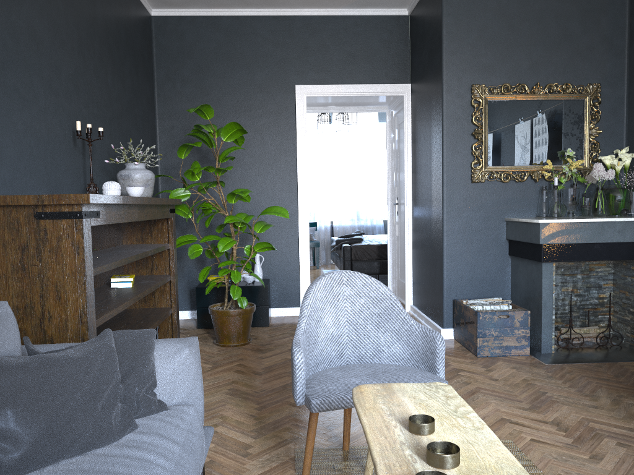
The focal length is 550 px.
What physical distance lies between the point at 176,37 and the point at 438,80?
8.41 feet

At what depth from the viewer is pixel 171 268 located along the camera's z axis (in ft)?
13.1

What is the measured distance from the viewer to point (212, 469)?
7.60 feet

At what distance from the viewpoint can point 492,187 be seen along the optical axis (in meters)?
4.41

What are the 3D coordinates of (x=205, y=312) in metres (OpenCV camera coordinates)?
(-1.01, 0.60, 4.97)

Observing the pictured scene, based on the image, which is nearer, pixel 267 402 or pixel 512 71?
pixel 267 402

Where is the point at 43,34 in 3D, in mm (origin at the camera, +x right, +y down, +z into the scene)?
(-1434, -1110, 2881)

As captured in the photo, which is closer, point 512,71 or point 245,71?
point 512,71

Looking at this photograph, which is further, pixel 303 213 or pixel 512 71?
pixel 303 213

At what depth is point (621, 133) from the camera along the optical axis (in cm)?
443

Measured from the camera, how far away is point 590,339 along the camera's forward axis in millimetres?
4173

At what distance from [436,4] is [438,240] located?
1.92m

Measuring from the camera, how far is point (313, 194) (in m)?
9.96

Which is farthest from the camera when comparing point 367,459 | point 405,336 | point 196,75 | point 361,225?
point 361,225

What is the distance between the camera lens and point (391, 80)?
543cm

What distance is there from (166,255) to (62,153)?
1173 mm

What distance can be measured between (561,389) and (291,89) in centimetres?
363

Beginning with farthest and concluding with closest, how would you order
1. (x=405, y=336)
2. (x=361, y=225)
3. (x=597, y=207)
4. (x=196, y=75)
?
(x=361, y=225) > (x=196, y=75) > (x=597, y=207) > (x=405, y=336)

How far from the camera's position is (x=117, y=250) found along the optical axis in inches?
138

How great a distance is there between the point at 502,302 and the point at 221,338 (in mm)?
2178

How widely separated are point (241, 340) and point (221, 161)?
1422 millimetres

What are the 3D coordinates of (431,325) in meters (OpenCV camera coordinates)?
(0.99, 0.69, 4.76)

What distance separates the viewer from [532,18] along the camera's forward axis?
433cm
